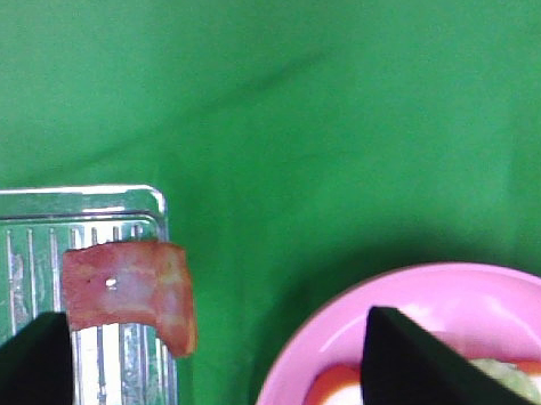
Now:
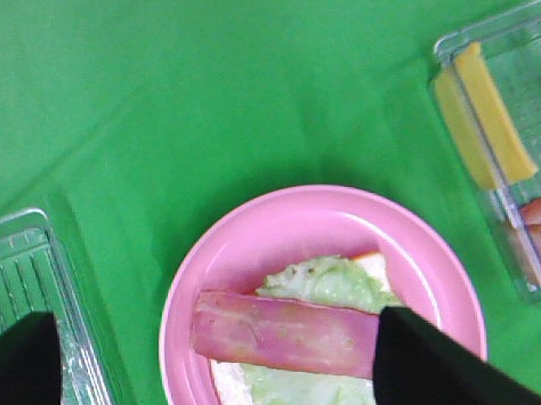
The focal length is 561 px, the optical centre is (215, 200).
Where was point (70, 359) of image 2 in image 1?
[126, 372]
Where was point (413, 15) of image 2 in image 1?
out of view
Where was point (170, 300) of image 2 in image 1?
[285, 356]
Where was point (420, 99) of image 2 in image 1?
out of view
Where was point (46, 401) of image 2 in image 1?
on the gripper
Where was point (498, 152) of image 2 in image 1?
out of view
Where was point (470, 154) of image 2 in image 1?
out of view
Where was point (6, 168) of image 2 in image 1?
[114, 103]
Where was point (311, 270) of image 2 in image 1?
hidden
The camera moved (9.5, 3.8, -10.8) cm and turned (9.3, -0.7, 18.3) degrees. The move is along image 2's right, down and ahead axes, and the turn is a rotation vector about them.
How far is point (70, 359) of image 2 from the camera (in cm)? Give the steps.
Match in image 1: (126, 372)
Lens distortion: small
With the camera's turn undone = (126, 372) rotated by (-9.3, 0.7, -18.3) degrees = (205, 496)
Disparity in y = 496 - 359 = 137 px
Pixels from centre = 496 - 200 = 296 px
Depth = (focal length · move down - pixels from centre · move ahead) / disparity = (561 · 3.8 - 296 · (-10.8)) / 137 = (2131.8 - (-3196.8)) / 137 = 5328.6 / 137 = 38.9 cm
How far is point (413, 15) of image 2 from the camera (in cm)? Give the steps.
Match in image 1: out of view, so can't triangulate
Depth by eye ≈ 41.6 cm
